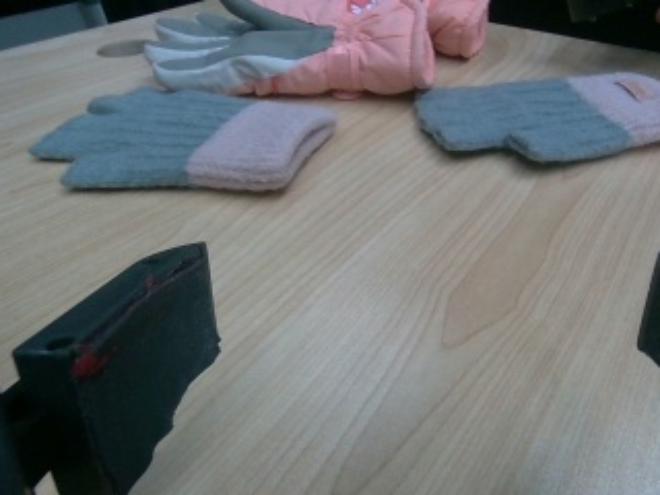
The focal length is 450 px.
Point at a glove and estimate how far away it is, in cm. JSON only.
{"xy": [153, 139], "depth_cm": 24.2}
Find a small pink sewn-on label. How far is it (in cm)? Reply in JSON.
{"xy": [642, 93], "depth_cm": 27.6}
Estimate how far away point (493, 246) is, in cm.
19.3
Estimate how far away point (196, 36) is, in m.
0.33
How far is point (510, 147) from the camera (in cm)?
24.8
